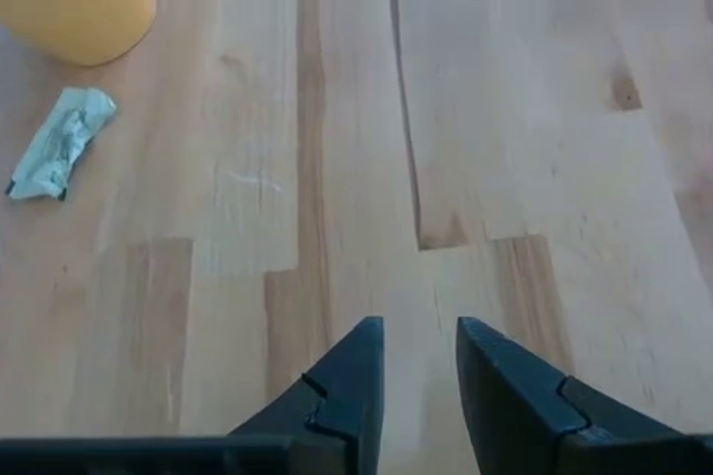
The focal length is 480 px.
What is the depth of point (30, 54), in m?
0.244
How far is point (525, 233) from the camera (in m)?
0.163
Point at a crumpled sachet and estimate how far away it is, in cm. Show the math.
Position in the image: (57, 140)
Opposite edges: (29, 199), (96, 88)
Size in pixels = √((96 − 29)² + (199 − 88)²) = 130 px
Real size ≈ 5.7 cm
Depth = focal length × real size ÷ size in pixels = 480 × 5.7 ÷ 130 = 21.0 cm
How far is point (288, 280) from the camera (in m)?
0.172
